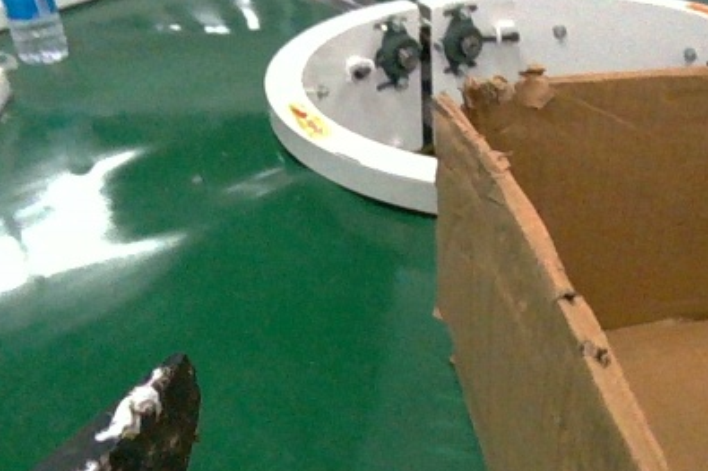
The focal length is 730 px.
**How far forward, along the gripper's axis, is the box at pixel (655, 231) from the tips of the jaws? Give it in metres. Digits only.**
0.309

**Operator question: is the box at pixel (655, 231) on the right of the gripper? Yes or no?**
Yes

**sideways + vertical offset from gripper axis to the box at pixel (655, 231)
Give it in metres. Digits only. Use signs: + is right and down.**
(0.129, 0.171)

